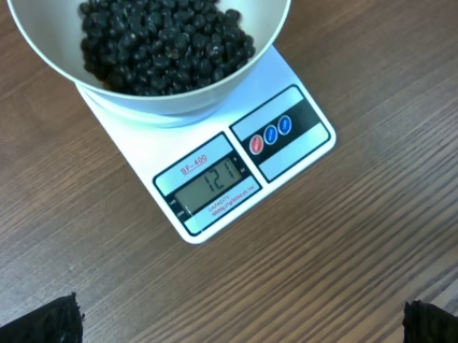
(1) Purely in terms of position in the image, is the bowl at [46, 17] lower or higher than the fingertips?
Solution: higher
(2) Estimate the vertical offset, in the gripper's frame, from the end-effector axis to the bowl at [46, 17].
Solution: 7.7 centimeters up
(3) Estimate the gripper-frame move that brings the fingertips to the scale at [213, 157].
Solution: 3.0 centimeters left; 2.2 centimeters down; 18.7 centimeters forward
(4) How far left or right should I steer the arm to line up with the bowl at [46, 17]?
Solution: 12.9 centimeters left
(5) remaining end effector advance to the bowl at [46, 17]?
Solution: roughly 17.5 centimeters
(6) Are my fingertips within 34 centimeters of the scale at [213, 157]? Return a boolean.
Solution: true
